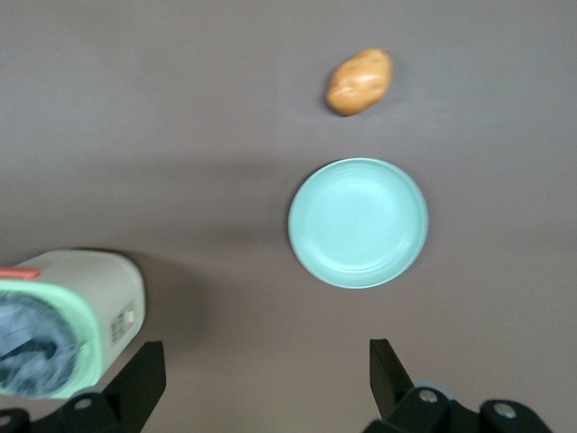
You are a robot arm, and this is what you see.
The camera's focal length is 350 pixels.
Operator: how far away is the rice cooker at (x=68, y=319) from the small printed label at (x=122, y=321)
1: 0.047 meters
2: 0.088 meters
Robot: 2
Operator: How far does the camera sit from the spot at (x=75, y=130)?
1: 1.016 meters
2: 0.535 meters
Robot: 2
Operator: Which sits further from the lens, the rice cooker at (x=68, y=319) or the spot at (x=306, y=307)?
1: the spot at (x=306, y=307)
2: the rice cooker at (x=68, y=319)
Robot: 1
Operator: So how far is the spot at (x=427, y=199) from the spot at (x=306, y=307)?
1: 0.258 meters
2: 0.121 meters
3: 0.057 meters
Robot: 1
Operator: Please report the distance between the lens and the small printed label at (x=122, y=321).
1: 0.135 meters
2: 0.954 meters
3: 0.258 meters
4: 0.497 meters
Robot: 4
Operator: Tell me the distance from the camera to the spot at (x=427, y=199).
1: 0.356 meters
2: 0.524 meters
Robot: 2
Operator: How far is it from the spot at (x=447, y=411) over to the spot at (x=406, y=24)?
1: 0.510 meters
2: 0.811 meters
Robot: 1
